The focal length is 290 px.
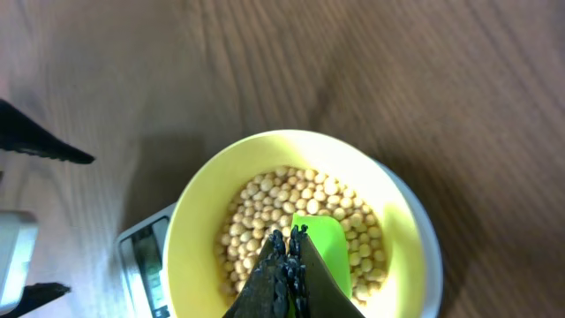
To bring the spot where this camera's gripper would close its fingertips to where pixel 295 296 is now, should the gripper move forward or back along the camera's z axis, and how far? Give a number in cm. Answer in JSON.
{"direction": "back", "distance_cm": 3.0}

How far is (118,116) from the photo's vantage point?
0.278m

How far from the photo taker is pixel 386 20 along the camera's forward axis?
229 millimetres

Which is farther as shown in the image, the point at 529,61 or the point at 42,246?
the point at 42,246

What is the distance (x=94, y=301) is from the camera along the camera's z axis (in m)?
0.244

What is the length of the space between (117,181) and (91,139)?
0.058 m

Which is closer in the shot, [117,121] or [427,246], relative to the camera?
[427,246]

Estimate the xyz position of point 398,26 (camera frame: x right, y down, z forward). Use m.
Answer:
(0.094, -0.103, 0.225)

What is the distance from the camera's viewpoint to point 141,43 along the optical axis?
289 mm

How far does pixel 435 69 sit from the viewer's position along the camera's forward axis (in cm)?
21.1

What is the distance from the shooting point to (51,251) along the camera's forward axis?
26.7 centimetres

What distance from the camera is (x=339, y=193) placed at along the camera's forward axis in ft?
0.523

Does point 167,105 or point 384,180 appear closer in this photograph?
point 384,180

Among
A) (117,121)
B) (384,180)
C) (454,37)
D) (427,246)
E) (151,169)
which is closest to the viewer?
(384,180)

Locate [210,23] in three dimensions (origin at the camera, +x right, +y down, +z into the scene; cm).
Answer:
(-6.6, -12.8, 27.2)

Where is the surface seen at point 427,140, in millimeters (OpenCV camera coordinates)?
(105, -12, 203)

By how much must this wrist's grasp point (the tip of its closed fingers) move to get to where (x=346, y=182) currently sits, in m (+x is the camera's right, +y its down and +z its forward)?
(0.036, -0.022, 0.058)

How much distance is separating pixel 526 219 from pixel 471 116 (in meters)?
0.074

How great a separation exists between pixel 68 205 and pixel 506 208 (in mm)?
360

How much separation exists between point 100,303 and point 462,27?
1.203ft

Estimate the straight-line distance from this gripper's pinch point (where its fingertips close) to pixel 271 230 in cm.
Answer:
6.6

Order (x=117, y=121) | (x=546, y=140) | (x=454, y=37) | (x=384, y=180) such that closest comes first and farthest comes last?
(x=384, y=180) → (x=546, y=140) → (x=454, y=37) → (x=117, y=121)

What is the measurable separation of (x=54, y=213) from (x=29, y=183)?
0.049 meters

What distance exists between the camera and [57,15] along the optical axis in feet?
1.086

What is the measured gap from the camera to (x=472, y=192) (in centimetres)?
18.9

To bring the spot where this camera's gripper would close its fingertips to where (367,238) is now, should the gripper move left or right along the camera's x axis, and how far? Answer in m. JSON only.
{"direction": "right", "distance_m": 0.045}

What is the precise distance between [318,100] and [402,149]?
74 millimetres
